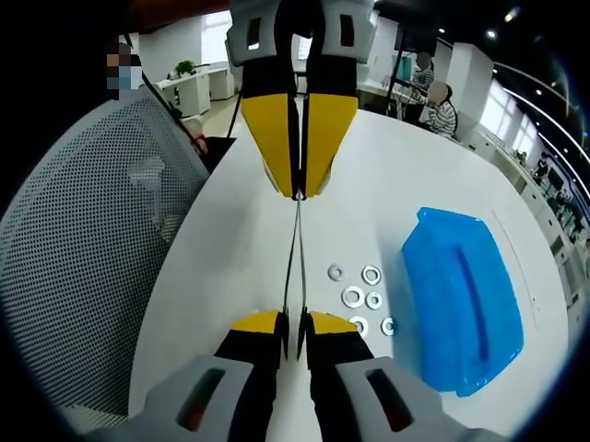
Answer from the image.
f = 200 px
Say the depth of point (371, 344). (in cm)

12 centimetres

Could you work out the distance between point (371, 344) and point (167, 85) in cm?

324 centimetres

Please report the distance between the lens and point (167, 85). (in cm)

175 centimetres

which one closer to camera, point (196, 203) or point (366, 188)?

point (196, 203)

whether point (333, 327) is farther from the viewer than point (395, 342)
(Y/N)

N

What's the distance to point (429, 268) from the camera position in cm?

13 centimetres

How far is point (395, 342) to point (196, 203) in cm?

25 centimetres

